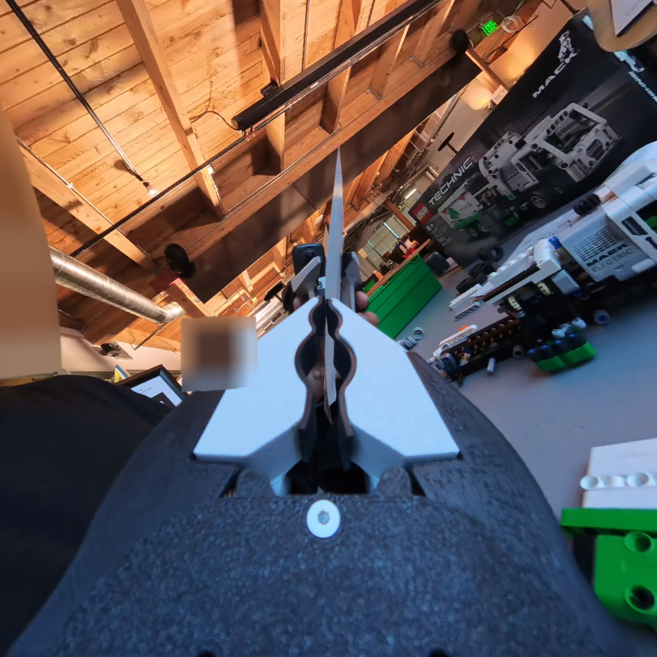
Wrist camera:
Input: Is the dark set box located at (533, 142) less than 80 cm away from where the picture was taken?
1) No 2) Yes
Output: 2
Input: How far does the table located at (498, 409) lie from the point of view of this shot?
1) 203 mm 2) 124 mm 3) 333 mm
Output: 1
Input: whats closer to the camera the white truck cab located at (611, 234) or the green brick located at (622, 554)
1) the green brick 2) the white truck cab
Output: 1
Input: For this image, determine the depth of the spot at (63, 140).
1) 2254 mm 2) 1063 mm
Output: 1
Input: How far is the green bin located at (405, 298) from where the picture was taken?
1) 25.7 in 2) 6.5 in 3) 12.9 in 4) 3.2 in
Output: 1
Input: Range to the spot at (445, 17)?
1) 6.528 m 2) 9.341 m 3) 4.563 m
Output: 3
